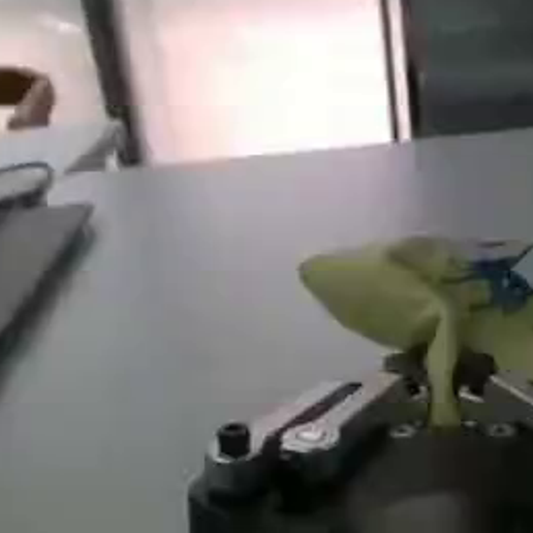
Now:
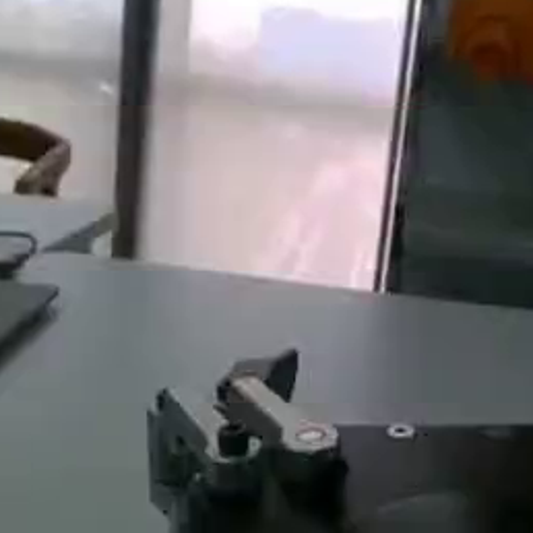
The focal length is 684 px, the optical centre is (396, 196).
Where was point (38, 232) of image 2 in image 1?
[48, 159]
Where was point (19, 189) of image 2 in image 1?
[11, 126]
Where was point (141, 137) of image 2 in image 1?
[119, 53]
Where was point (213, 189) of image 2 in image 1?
[207, 90]
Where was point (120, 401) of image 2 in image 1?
[195, 299]
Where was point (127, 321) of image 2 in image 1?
[171, 222]
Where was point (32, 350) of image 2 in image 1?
[84, 270]
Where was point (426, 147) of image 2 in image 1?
out of view
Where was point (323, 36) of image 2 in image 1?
out of view
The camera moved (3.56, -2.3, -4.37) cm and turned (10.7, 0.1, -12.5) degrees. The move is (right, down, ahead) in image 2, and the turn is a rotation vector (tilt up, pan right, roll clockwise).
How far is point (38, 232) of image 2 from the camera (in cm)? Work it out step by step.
Match in image 1: (48, 159)
Lens distortion: small
With the camera's turn undone = (48, 159) rotated by (-10.7, -0.1, 12.5) degrees = (50, 211)
Shift in y = 211 - 232 = -21 px
Pixels from centre = 211 - 196 = 15 px
Depth = (focal length × move down - pixels from centre × move ahead) / shift = (684 × (-2.3) - 15 × (-4.37)) / (-21) = (-1573.2 - (-65.55)) / (-21) = -1507.65 / (-21) = 71.8 cm
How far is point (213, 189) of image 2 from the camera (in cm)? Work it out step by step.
Match in image 1: (207, 90)
Lens distortion: small
With the camera's turn undone = (207, 90) rotated by (-10.7, -0.1, 12.5) degrees = (222, 180)
Shift in x = 222 - 213 = 9 px, too small to triangulate
Estimated depth ≈ 181.1 cm
